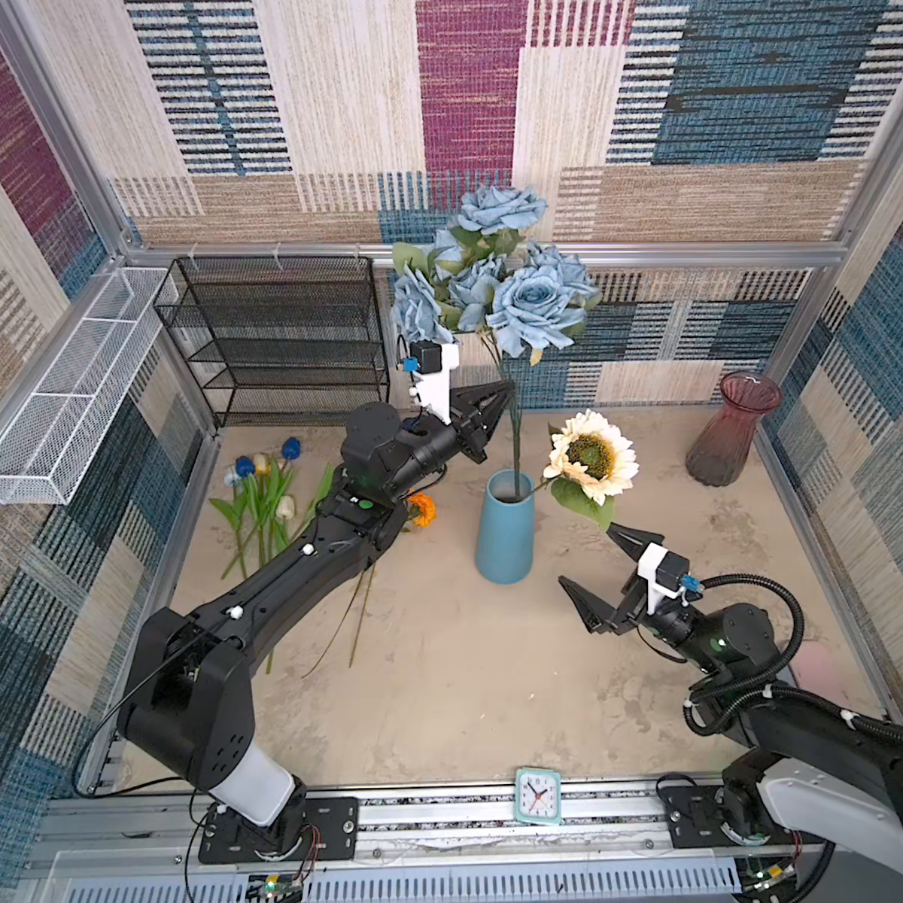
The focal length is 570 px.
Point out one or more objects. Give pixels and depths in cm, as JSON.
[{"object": "small teal alarm clock", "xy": [536, 792], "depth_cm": 75.7}, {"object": "tulip bunch with green leaves", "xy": [259, 500], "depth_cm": 106.6}, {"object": "red ribbed glass vase", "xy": [719, 457], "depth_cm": 106.9}, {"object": "aluminium front rail", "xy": [606, 848], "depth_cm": 73.7}, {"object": "black wire shelf rack", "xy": [268, 342], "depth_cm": 112.1}]
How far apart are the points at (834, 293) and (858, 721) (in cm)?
81.0
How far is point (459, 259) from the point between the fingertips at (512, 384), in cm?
16.4
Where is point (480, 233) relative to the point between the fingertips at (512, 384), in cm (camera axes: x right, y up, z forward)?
-4.2, 14.5, -10.4
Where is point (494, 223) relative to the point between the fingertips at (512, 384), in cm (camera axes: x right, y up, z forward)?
-2.8, 14.8, -12.3
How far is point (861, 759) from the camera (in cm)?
50.0
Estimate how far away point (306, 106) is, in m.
0.801
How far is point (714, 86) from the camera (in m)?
0.800
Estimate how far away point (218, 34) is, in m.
0.737
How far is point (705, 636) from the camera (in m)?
0.641
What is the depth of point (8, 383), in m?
0.723
